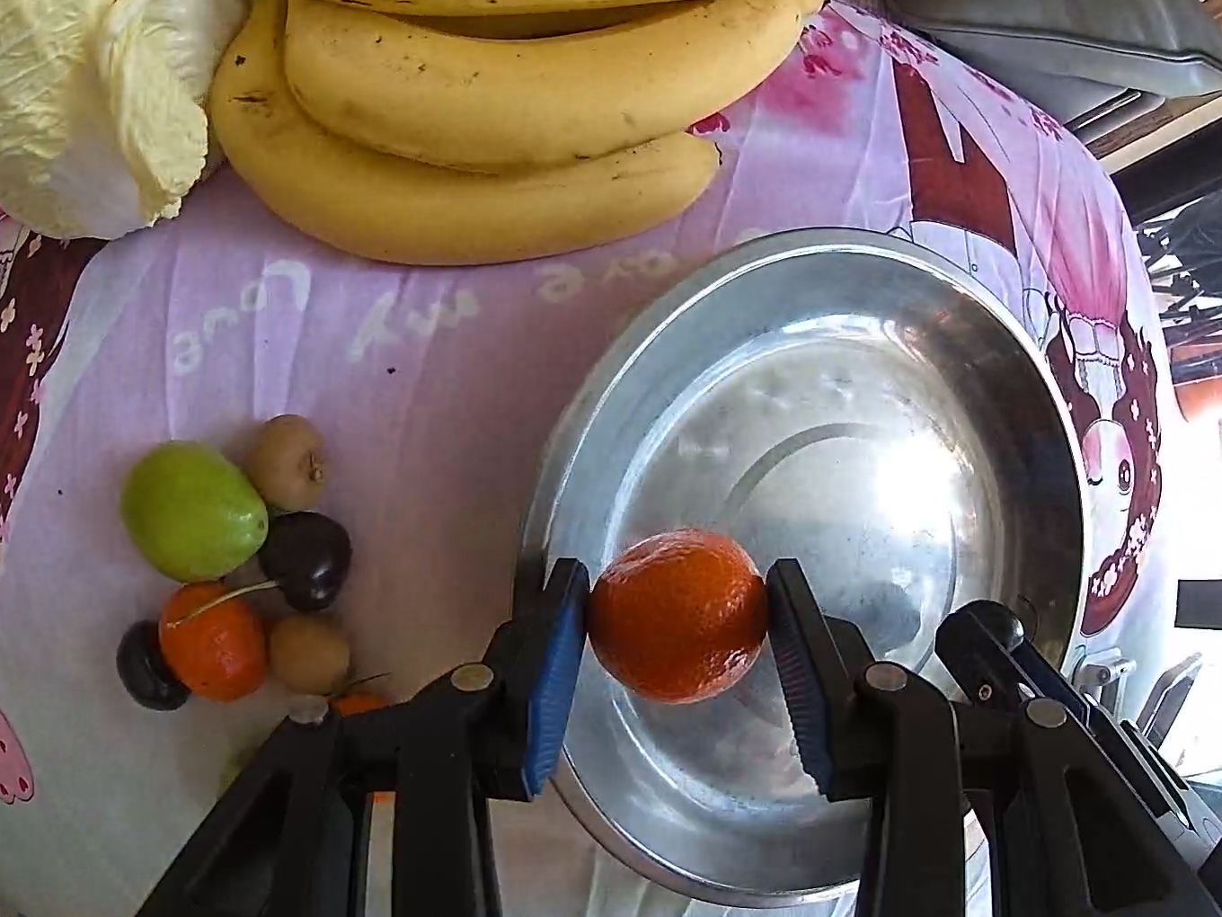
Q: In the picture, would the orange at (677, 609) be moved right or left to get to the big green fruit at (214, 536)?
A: left
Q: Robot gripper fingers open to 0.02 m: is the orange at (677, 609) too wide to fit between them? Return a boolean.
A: true
